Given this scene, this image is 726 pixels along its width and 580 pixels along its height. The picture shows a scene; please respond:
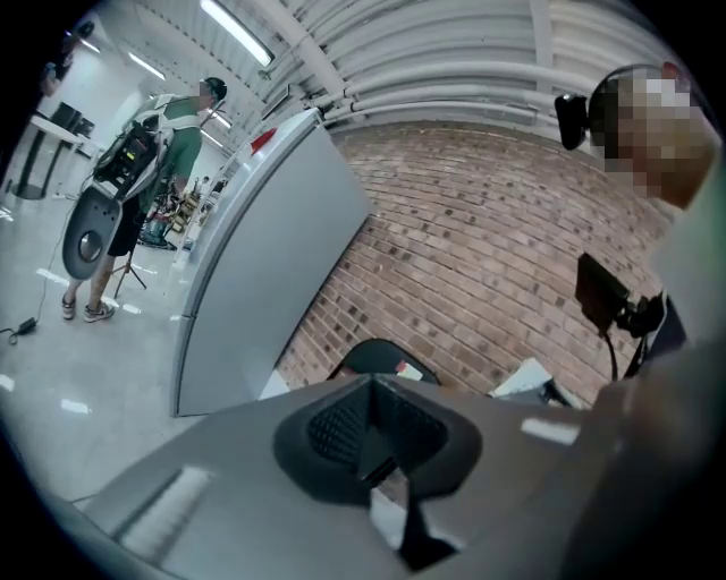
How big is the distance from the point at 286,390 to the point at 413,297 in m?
0.862

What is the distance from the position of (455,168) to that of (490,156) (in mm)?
233

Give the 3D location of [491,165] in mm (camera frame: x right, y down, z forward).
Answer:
(676, -674, 683)

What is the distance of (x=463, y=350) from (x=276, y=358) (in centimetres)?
91.5

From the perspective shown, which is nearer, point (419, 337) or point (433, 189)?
point (419, 337)

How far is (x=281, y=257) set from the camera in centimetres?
63.0

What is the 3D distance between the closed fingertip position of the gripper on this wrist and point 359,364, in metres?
0.613

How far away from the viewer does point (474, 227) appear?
2.156 feet

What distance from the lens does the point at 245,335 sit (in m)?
0.641

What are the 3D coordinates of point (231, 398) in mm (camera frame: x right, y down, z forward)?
(-726, 586, 692)

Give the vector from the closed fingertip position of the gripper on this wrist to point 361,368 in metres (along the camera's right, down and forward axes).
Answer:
(-0.029, 0.265, 0.545)

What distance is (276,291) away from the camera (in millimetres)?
679

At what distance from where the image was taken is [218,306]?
0.505m

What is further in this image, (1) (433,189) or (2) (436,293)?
(1) (433,189)

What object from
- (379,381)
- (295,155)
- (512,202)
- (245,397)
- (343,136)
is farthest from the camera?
(343,136)

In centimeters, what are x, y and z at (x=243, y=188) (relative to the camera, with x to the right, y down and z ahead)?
(-37.2, -30.7, 40.8)

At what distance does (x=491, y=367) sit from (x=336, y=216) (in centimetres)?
86.7

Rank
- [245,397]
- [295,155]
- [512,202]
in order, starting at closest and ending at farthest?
[295,155] < [512,202] < [245,397]

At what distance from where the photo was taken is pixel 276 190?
0.491 metres

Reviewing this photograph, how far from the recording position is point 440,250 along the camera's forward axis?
70.1cm

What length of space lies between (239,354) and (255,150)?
2.904 ft

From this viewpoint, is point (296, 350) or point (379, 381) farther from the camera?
point (296, 350)

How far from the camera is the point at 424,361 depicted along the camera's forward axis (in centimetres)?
60.5

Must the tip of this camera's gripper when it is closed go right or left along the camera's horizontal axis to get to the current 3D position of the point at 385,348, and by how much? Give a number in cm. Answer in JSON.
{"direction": "right", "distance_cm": 6.6}

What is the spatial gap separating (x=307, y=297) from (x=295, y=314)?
0.108m

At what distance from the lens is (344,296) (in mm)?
857

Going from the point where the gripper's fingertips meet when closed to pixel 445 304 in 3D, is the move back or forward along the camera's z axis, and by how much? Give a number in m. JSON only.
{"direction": "forward", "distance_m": 0.524}
